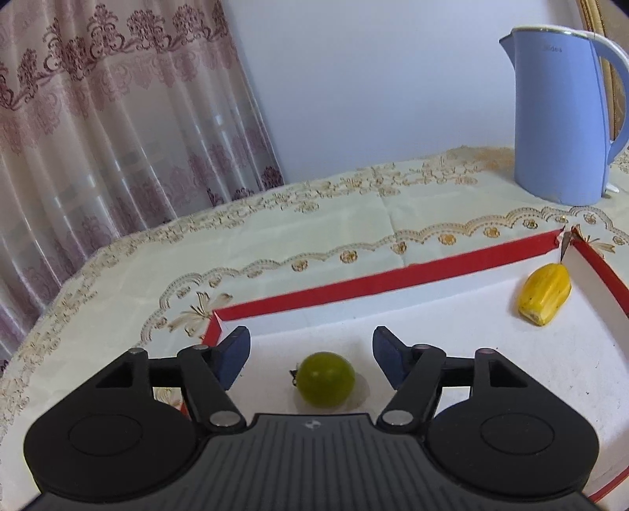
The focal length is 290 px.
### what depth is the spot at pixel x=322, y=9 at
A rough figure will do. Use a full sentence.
The depth of the spot at pixel x=322, y=9 is 77 centimeters.

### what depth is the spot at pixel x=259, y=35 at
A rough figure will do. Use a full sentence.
The depth of the spot at pixel x=259, y=35 is 90 centimeters.

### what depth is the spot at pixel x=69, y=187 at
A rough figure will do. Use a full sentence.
The depth of the spot at pixel x=69, y=187 is 62 centimeters.

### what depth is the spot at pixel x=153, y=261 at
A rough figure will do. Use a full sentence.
The depth of the spot at pixel x=153, y=261 is 44 centimeters.

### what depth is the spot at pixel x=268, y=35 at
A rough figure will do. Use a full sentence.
The depth of the spot at pixel x=268, y=35 is 90 centimeters.

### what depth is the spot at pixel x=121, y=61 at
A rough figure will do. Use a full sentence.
The depth of the spot at pixel x=121, y=61 is 61 centimeters.

